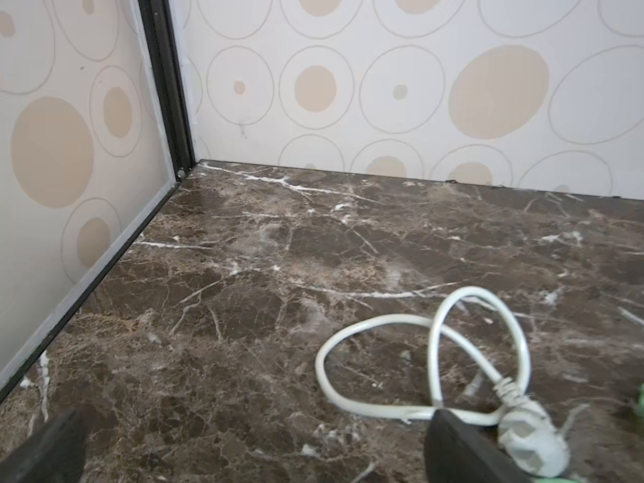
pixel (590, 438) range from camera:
26.3 cm.
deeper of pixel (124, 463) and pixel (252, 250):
Pixel (252, 250).
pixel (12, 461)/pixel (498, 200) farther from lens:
Pixel (498, 200).
